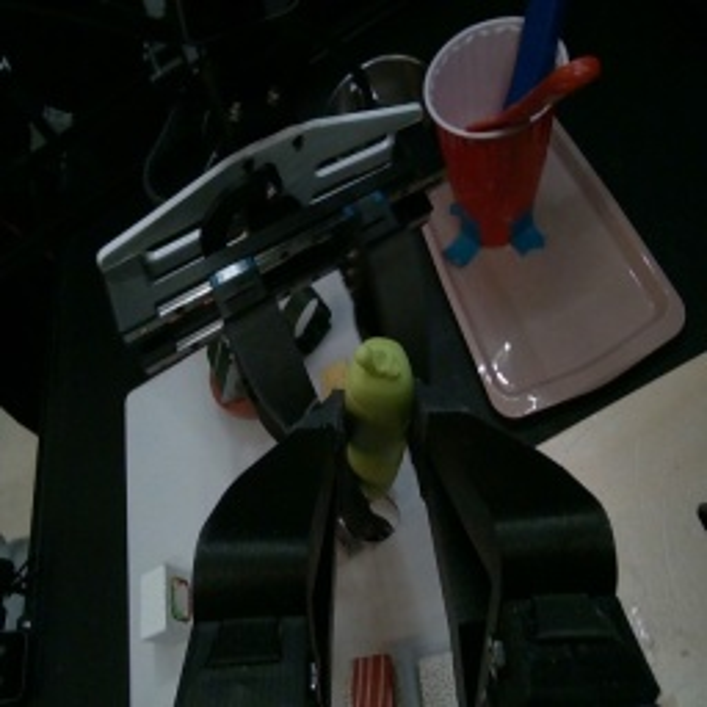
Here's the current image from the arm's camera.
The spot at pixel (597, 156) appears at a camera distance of 0.40 m.
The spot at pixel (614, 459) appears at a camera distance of 0.29 m.
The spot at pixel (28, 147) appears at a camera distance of 0.59 m.
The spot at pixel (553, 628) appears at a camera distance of 0.07 m.
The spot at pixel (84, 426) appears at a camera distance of 0.45 m.
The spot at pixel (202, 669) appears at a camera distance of 0.07 m.
